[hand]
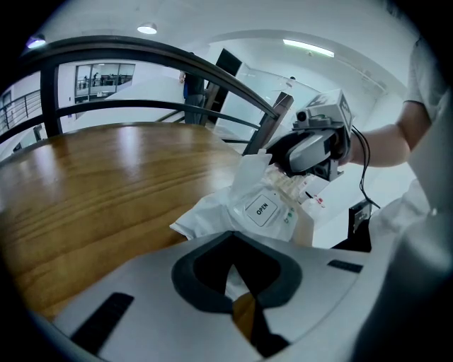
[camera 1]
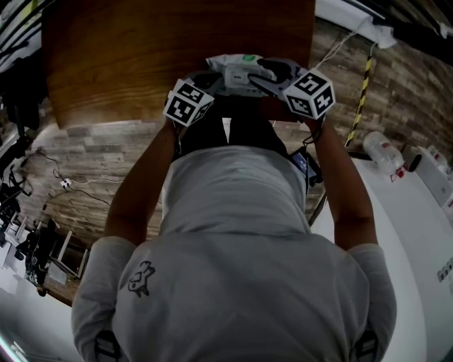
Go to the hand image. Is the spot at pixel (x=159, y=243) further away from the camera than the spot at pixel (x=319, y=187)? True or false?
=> False
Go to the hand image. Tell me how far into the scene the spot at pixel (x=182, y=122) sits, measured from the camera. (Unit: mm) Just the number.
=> 1853
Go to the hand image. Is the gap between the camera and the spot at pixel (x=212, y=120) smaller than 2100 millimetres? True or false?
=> False
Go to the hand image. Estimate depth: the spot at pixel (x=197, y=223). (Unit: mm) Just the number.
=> 120
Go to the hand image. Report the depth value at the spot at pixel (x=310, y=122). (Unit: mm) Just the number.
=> 145
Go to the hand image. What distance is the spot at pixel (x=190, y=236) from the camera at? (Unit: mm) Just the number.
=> 116
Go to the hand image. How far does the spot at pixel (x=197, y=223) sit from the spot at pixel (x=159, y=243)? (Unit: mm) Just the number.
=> 52
